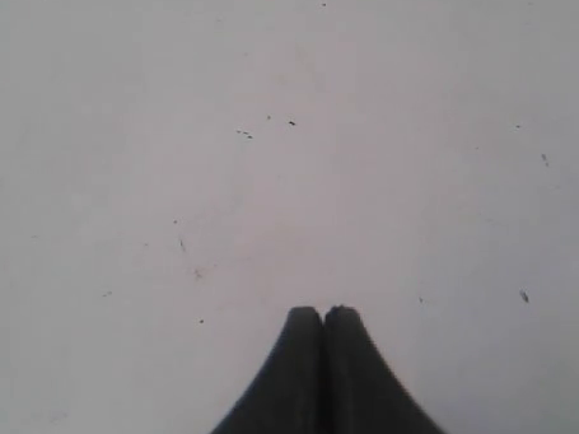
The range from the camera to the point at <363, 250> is 25 cm.
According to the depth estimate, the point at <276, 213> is 26 cm from the camera.
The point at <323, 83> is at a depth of 31 cm.
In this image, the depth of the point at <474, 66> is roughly 32 cm.
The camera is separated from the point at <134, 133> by 29 cm.
